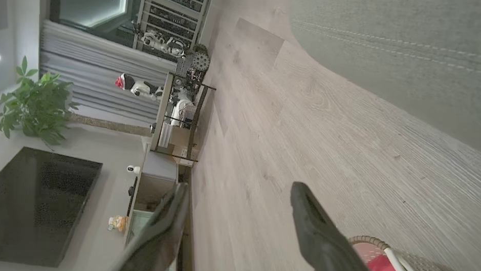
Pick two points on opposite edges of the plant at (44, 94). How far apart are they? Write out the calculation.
Real size ≈ 87.4 cm
Edges: (24, 133), (55, 73)
Size in pixels = sqrt((55 - 24)^2 + (133 - 73)^2) = 68 px
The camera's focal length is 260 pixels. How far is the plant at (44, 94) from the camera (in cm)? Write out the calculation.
Distance = focal length * real size / size in pixels = 260 * 87.4 / 68 = 334.2 cm
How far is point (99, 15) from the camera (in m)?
3.53
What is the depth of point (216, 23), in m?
3.32
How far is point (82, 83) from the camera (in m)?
3.59
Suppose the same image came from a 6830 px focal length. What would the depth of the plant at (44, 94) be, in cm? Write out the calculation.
Distance = focal length * real size / size in pixels = 6830 * 87.4 / 68 = 8778.6 cm
